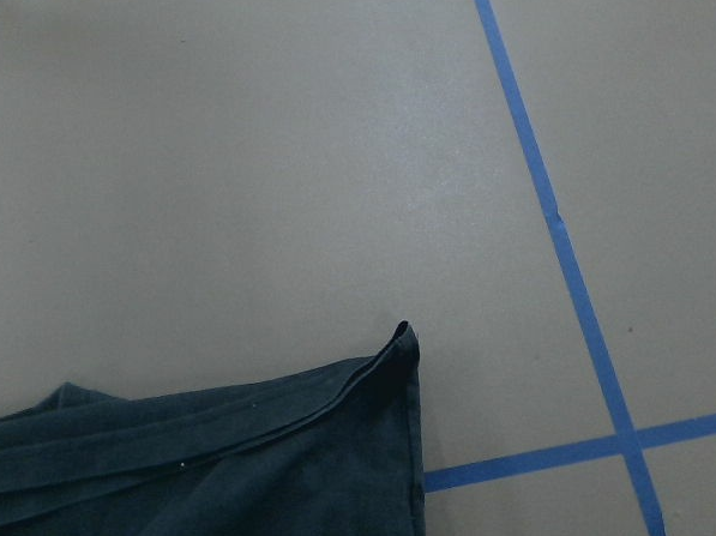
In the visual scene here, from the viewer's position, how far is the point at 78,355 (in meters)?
0.326

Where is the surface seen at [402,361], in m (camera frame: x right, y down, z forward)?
(0.025, 0.052, 0.311)

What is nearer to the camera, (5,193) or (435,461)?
(435,461)

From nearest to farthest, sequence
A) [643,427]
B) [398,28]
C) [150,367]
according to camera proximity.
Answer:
1. [643,427]
2. [150,367]
3. [398,28]

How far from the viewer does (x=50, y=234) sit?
1.153 ft

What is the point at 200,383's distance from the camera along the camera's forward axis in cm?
31.6

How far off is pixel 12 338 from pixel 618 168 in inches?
15.09

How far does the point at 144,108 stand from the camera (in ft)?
1.241

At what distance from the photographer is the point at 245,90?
14.93 inches

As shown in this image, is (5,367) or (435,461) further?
(5,367)

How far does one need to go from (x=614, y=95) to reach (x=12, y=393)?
414 millimetres

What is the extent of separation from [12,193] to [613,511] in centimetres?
40.5

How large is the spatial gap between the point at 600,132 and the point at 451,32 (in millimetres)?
122

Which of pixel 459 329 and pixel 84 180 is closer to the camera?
pixel 459 329

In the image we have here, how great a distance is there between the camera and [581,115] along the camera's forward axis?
0.357 meters

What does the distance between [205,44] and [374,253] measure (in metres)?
0.201

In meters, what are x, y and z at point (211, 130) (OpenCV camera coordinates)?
(-0.098, -0.092, 0.370)

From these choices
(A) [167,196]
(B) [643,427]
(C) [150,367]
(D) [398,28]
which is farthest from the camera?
(D) [398,28]

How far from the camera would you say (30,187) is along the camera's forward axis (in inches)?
14.31

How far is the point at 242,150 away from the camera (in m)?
0.364

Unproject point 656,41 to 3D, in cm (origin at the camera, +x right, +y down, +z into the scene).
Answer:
(19.9, -15.2, 37.2)

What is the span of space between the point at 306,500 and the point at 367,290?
119mm

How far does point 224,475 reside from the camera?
0.294m
